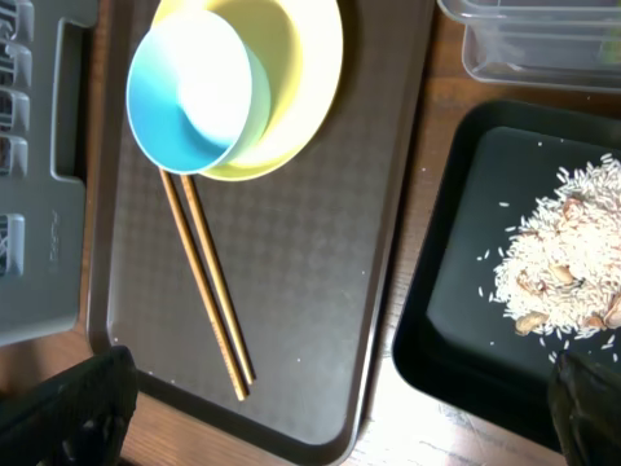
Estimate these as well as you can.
Q1. What movement along the gripper's own three axes takes its tips to the yellow plate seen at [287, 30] (centimetres)?
A1. left: 4.1, then up: 7.8, then forward: 28.6

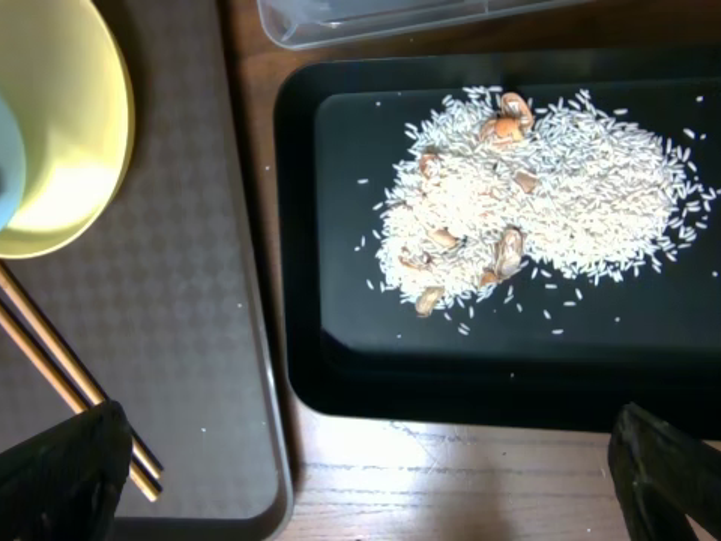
Q2. What movement along the gripper's own three axes takes its tips to the yellow plate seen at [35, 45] (centimetres)?
A2. left: 20.3, then up: 7.2, then forward: 25.2

